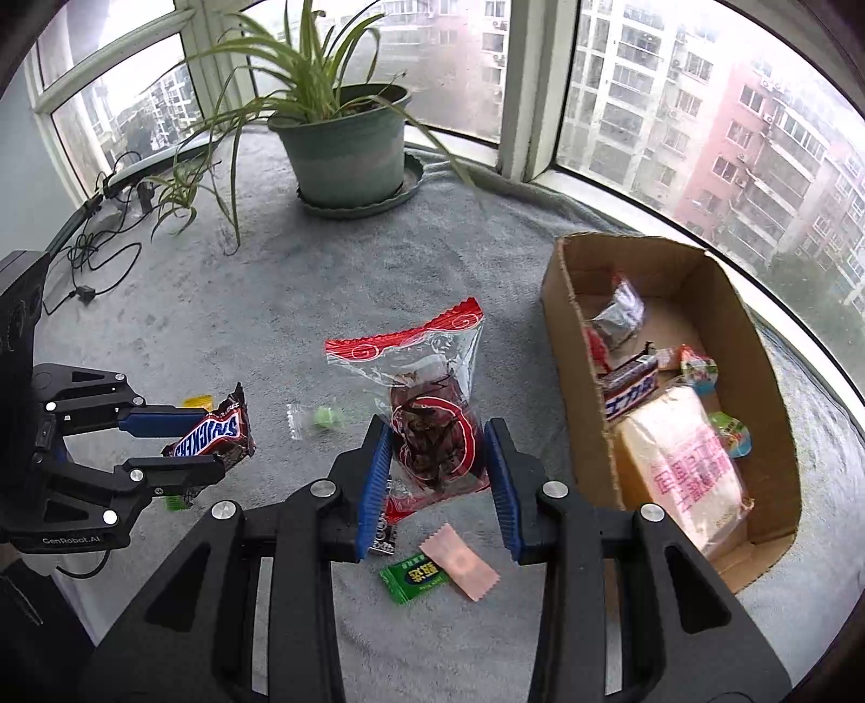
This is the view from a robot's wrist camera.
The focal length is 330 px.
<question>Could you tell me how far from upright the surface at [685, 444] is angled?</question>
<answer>Approx. 79 degrees.</answer>
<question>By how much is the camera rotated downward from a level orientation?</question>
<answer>Approx. 59 degrees.</answer>
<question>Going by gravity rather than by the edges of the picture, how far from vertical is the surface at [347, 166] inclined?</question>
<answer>Approx. 6 degrees.</answer>
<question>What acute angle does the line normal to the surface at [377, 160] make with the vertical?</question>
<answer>Approx. 84 degrees.</answer>
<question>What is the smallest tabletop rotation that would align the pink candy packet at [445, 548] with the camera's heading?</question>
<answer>Approx. 39 degrees.</answer>
